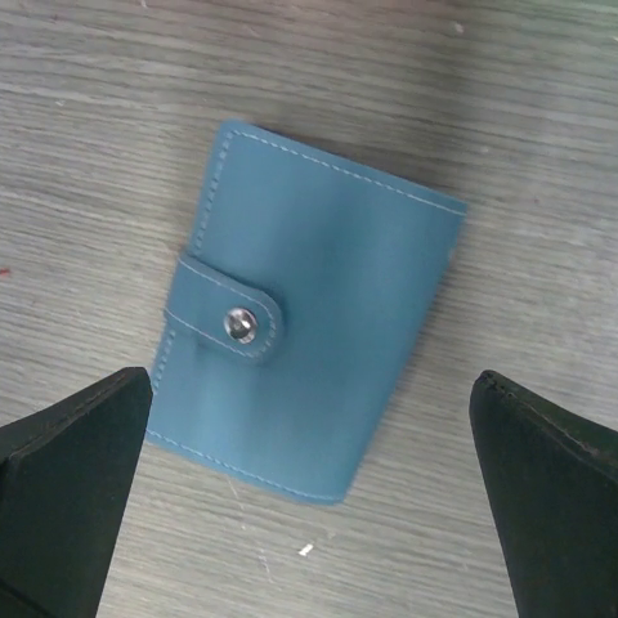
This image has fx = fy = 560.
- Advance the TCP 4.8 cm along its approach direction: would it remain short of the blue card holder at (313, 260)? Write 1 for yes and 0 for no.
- 0
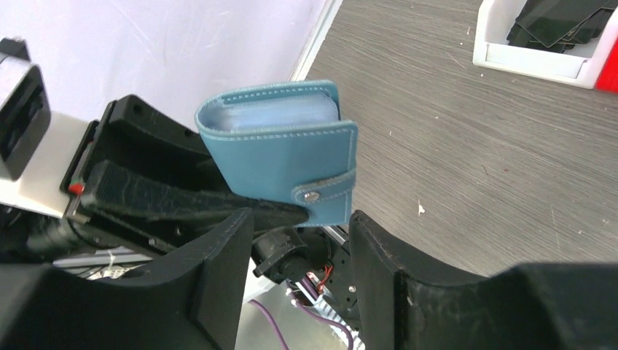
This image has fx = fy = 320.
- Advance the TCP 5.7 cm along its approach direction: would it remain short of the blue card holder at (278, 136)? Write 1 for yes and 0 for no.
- 0
